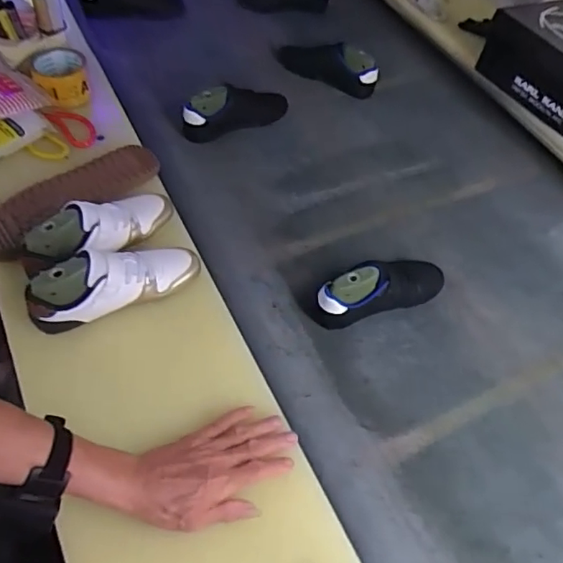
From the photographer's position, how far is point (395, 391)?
764 millimetres

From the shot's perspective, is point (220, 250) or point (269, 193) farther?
point (269, 193)

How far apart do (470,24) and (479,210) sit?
1.805ft

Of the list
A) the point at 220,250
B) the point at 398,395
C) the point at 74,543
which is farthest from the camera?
the point at 220,250

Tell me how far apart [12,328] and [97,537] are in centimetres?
28.8

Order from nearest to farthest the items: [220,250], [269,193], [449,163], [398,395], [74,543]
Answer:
[74,543]
[398,395]
[220,250]
[269,193]
[449,163]

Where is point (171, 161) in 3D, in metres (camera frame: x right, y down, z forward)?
(-0.176, -0.191, 0.894)

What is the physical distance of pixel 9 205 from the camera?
751mm

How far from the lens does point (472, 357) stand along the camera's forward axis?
817 millimetres

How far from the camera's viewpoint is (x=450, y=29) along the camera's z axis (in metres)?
1.292

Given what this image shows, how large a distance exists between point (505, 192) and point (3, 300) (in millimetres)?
875

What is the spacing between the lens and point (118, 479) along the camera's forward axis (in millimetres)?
532

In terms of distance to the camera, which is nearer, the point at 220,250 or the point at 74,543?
the point at 74,543

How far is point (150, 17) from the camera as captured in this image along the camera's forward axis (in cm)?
116.3

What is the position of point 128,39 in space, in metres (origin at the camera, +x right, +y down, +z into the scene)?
(-0.313, -0.497, 1.145)

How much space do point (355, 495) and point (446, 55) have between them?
1043mm

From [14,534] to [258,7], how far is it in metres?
1.165

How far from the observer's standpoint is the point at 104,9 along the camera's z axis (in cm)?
114.9

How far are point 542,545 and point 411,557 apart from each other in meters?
0.167

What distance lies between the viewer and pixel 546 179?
1091mm

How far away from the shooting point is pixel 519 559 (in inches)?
25.93

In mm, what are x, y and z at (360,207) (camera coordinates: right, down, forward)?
(138, -129, 977)

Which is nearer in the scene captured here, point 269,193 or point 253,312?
point 253,312
